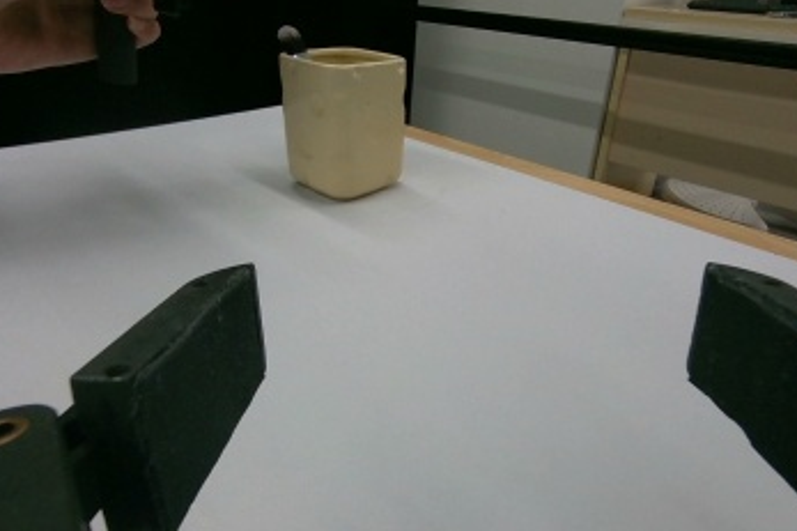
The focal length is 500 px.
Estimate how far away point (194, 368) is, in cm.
7.0
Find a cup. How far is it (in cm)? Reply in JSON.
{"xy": [343, 83], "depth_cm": 36.8}
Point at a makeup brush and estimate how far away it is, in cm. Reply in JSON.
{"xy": [290, 40], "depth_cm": 40.4}
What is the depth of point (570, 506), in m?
0.19
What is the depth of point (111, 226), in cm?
36.0
